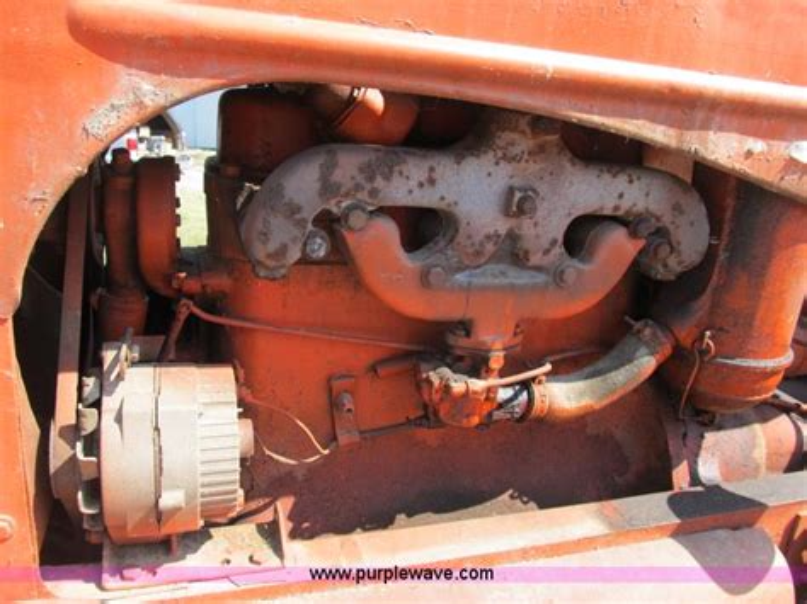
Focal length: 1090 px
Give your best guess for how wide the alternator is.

Maybe 0.129 m.

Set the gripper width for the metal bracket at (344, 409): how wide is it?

Close to 0.020 m.

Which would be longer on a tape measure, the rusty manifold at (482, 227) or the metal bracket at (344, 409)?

Looks like the rusty manifold.

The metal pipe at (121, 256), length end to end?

It comes to about 0.160 m.

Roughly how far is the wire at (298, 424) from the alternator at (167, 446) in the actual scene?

The distance is about 0.151 m.

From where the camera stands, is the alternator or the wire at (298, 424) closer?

Looks like the alternator.

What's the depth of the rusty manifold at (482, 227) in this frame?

That's 0.882 m.

